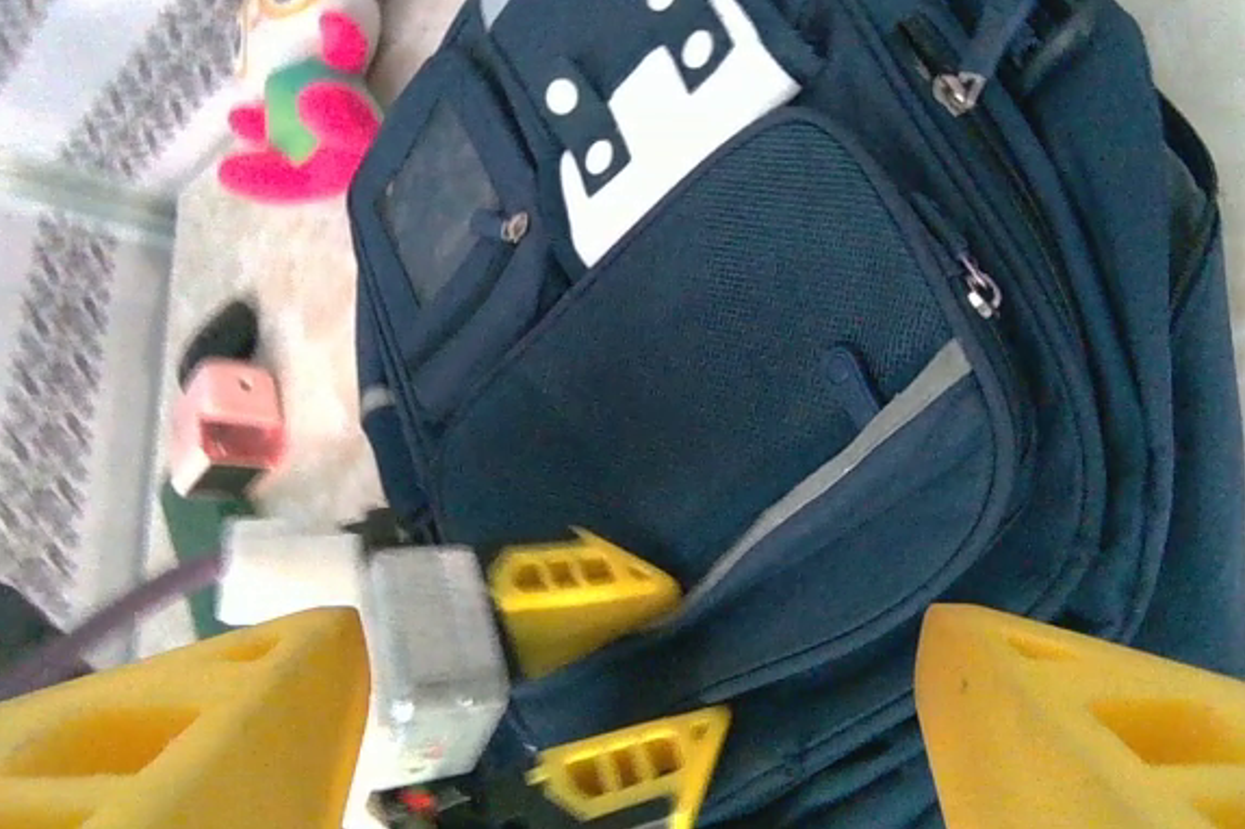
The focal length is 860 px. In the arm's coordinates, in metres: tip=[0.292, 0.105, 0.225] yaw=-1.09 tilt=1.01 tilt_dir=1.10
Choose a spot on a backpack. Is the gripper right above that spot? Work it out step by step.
Backpack: pixel (784, 218)
Spot straight below the gripper: (1093, 617)
Offset right in the picture ≈ -0.068 m
Offset up in the picture ≈ 0.121 m
Picture right, in the arm's axes = (cos(yaw), sin(yaw)) = (cos(-1.09), sin(-1.09)) = (0.462, -0.887)
Picture up, in the arm's axes = (-sin(yaw), cos(yaw)) = (0.887, 0.462)
Move = offset right × picture right + offset up × picture up = -0.068 × (0.462, -0.887) + 0.121 × (0.887, 0.462) = (0.076, 0.116) m
Goal = tip + move = (0.292, 0.105) + (0.076, 0.116) = (0.368, 0.221) m
Distance to move = √(0.076² + 0.116²) = 0.139 m
Lined up (within 0.02 m)? 0.139 ≥ 0.02, so no
